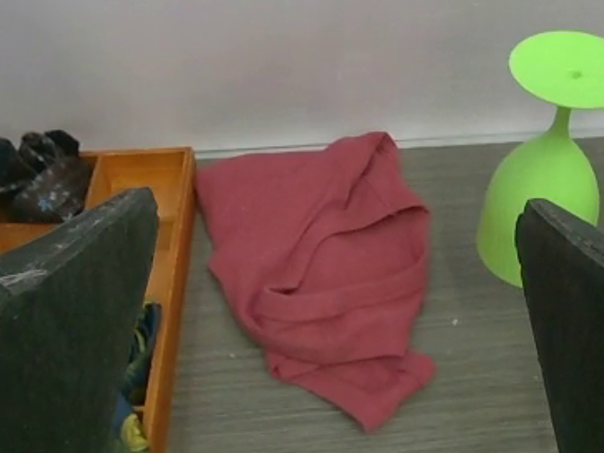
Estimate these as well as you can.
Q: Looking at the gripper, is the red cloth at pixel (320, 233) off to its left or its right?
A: left
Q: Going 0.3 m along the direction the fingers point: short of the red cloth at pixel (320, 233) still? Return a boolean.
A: false
